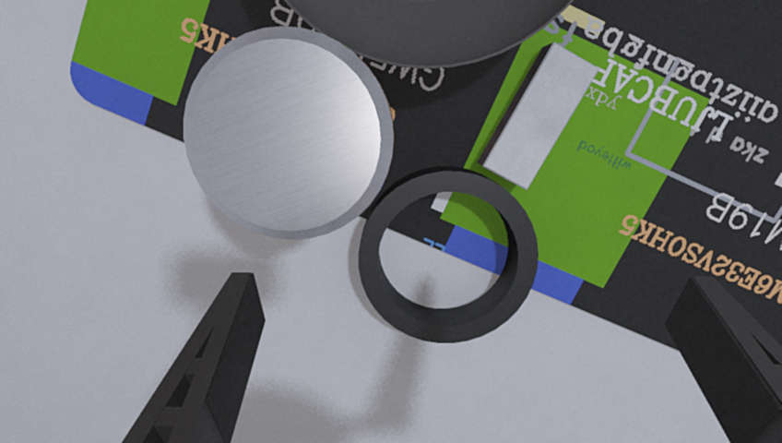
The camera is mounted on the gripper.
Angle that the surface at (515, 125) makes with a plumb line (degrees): 90 deg
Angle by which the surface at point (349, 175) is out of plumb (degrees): 90 deg
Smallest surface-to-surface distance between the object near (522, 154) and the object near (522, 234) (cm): 0.4 centimeters
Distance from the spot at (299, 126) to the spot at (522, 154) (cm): 14.2 centimeters
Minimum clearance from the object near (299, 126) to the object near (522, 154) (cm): 5.0 centimeters
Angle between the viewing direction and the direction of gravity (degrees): 13 deg
